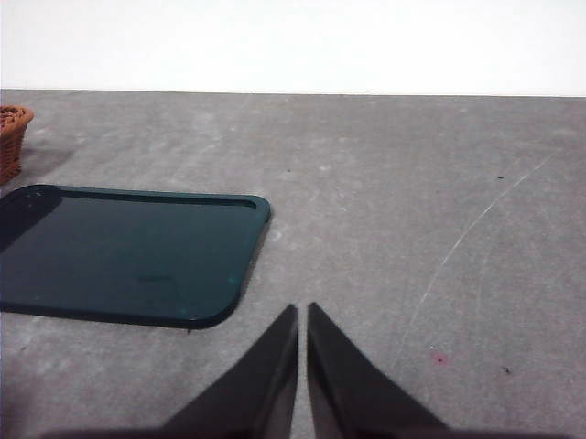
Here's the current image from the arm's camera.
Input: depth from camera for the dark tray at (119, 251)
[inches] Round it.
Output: Roughly 13 in from the viewpoint.
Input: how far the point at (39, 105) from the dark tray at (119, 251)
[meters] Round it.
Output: I'd say 0.49 m.
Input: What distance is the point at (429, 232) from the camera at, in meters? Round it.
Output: Depth: 0.36 m.
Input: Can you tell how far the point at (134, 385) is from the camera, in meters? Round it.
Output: That's 0.24 m.
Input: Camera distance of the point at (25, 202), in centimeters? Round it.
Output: It's about 41 cm away.
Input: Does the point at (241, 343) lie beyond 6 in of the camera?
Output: Yes.
